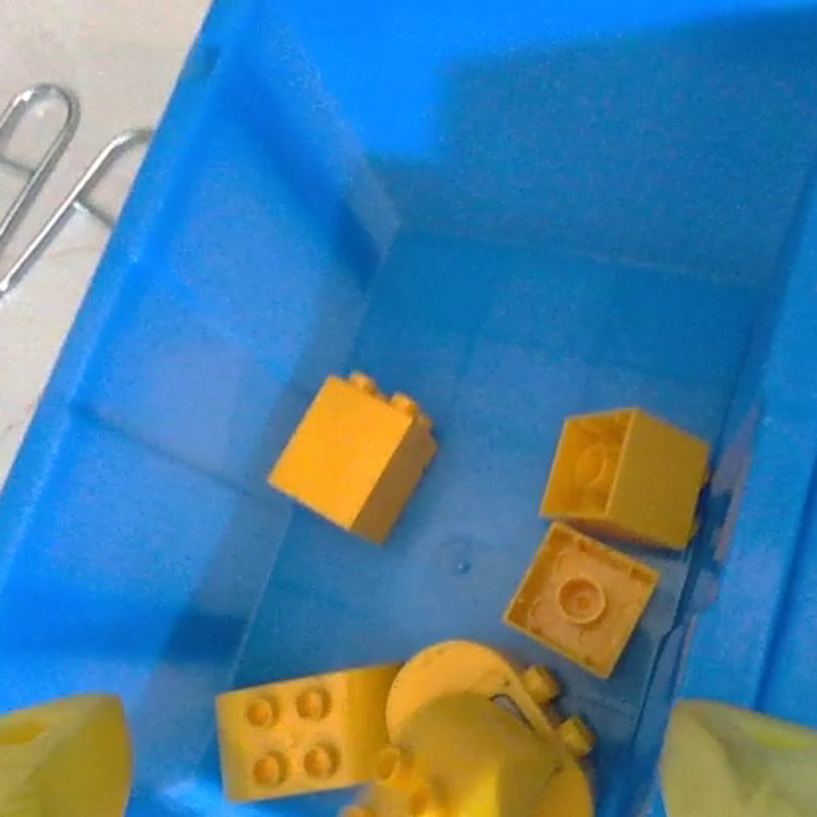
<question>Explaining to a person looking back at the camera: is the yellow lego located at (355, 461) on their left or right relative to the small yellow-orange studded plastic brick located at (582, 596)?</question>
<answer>right</answer>
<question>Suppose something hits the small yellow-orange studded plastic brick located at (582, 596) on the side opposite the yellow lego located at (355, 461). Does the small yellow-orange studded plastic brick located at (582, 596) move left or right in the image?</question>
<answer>left</answer>
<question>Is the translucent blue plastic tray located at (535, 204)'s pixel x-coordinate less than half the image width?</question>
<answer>no</answer>
